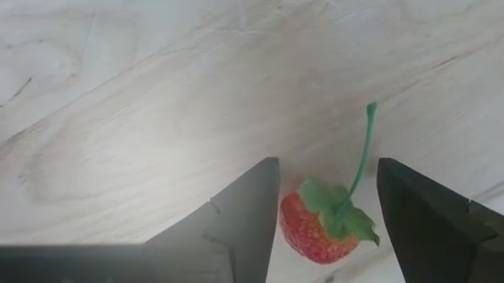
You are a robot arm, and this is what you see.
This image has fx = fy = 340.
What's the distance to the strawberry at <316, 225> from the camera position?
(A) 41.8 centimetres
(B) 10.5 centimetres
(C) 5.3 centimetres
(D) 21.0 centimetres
B
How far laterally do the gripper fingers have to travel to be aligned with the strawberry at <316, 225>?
Left: 0.5 centimetres
